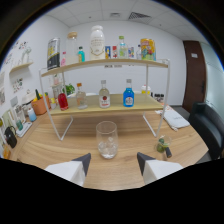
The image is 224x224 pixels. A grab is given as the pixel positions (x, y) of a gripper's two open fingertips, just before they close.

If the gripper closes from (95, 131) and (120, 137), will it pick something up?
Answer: Yes

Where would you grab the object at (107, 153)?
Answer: [[93, 136], [120, 133]]

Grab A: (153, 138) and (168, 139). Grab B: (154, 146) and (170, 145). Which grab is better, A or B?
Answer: B

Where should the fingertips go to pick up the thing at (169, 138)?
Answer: [[153, 146], [171, 146]]

